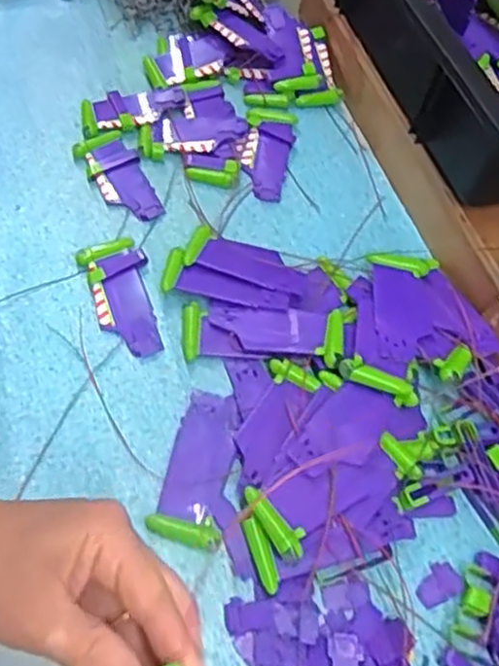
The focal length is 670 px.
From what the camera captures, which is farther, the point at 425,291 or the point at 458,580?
the point at 425,291

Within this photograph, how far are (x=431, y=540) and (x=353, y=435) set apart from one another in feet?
0.245

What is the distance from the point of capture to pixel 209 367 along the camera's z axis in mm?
466

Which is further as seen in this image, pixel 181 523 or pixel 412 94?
pixel 412 94

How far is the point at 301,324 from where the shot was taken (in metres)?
0.470

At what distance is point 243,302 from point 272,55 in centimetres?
23.7

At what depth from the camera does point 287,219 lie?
52.9 cm

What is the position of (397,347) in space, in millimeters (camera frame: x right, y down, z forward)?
(93, 5, 456)

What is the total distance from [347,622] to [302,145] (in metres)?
0.343

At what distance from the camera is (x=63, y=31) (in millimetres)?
596

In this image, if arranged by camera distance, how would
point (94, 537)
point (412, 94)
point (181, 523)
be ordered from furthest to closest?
point (412, 94), point (181, 523), point (94, 537)

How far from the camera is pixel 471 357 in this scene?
468 millimetres

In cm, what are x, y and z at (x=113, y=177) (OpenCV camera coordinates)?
(-10.9, -12.6, 51.8)

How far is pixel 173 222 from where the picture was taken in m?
0.516

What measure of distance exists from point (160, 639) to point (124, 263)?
255mm

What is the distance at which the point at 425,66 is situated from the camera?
0.432 meters

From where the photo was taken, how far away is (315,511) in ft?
1.369

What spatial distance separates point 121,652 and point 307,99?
44.8cm

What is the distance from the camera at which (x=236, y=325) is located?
47.2 centimetres

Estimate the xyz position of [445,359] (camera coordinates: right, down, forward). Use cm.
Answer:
(12.5, 1.2, 46.5)

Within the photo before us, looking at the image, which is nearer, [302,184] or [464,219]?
[464,219]

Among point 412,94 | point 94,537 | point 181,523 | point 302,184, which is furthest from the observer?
point 302,184

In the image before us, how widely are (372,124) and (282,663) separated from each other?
0.395m
